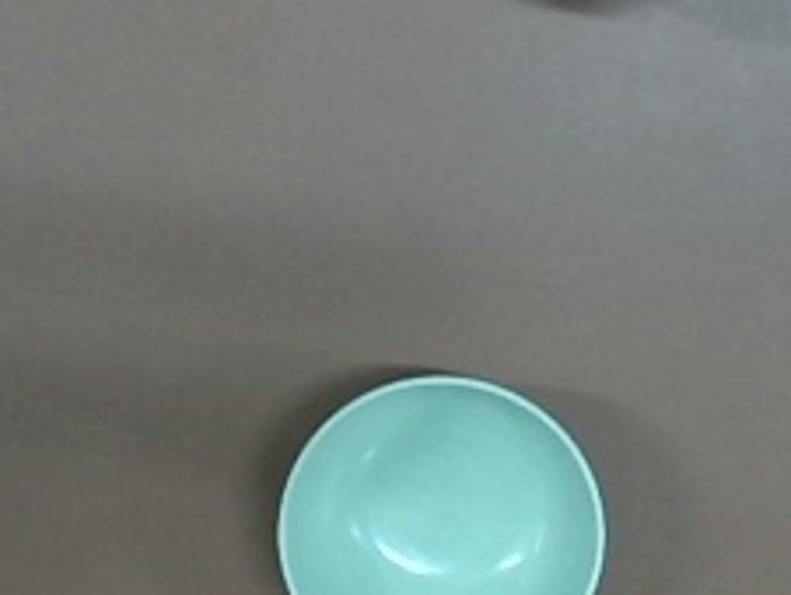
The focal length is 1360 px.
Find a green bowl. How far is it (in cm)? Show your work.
Location: (439, 512)
Edge pixels: (281, 533), (603, 533)
Apparent size = 603 − 281 = 322 px
Actual size ≈ 13.9 cm
Distance = focal length × actual size / apparent size = 1360 × 13.9 / 322 = 58.7 cm
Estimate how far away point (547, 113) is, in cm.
59.9
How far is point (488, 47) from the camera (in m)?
0.596
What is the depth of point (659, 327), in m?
0.609
